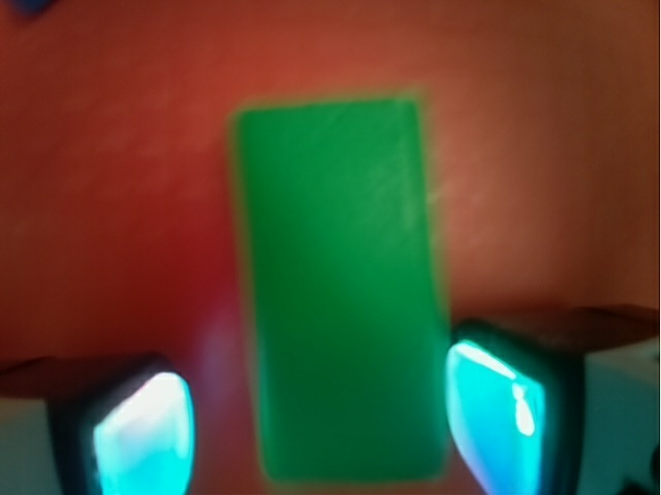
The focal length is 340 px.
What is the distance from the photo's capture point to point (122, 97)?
69 millimetres

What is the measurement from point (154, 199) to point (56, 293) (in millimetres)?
31

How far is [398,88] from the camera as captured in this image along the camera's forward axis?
6.9 centimetres

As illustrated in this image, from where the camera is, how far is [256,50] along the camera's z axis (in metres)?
0.069

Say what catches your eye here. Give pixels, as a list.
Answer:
- green block [337, 278]

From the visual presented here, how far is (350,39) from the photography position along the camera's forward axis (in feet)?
0.224

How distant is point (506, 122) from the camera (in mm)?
70

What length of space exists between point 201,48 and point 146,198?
0.033m

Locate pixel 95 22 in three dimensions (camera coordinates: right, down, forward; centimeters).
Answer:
(-4.7, -5.0, 6.8)

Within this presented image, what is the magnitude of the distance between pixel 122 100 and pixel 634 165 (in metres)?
0.114

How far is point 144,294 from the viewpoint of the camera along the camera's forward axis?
72 millimetres

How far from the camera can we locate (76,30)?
0.068 meters

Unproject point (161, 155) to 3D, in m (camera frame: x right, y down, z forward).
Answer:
(-0.032, -0.020, 0.070)

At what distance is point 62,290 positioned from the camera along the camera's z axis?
0.236 ft

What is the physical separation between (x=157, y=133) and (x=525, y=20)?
83 mm
